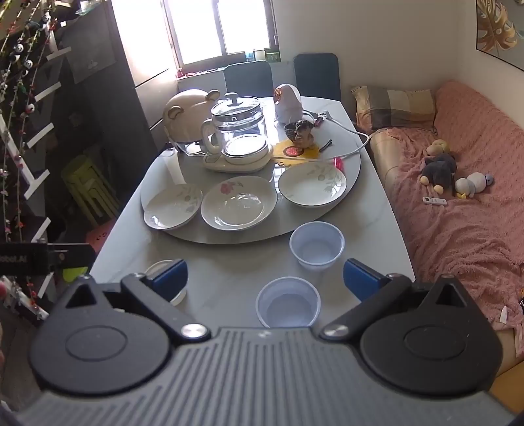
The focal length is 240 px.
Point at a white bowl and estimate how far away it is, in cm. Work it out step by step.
Location: (317, 244)
Edge pixels: (297, 259), (338, 228)
Size in the image = √((338 − 297)² + (259 − 228)²) = 51 px
True size ≈ 11.4 cm
Depth = focal length × true size / size in the image = 240 × 11.4 / 51 = 53.6 cm
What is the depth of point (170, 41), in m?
1.652
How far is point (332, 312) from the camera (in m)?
0.430
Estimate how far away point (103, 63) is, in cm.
122.1
